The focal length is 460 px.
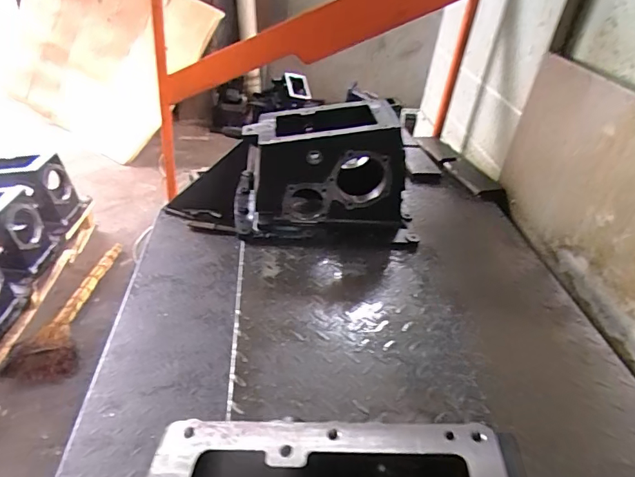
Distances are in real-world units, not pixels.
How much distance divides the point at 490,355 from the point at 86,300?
130.5 cm

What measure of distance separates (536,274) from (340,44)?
74.0cm

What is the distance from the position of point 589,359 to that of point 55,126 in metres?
2.606

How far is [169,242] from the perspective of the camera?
132.5 centimetres

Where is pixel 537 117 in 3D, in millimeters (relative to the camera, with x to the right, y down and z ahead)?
(504, -277, 1054)

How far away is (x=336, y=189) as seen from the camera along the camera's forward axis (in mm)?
895

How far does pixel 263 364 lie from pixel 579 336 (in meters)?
0.533

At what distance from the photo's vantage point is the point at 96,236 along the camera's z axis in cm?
180.7

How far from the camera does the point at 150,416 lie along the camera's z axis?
891 millimetres

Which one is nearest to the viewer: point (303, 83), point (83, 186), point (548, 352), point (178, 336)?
point (548, 352)

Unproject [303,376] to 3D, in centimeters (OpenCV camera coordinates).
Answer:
(-2.0, 19.7, 65.2)

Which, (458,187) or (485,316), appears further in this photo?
(458,187)

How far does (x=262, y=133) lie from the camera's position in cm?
89.0

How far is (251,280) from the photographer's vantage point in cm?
80.8

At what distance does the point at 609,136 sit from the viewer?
0.821 m

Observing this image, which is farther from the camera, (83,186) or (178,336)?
(83,186)

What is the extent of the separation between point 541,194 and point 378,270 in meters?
0.442

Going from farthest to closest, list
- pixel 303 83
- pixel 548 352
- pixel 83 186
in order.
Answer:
pixel 303 83 > pixel 83 186 > pixel 548 352

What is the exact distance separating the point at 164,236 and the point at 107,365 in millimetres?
464

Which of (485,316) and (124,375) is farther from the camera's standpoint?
(124,375)

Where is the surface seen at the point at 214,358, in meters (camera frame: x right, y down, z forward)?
(-0.227, 0.264, 1.009)

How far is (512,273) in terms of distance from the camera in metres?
0.908

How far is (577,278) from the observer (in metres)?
0.892
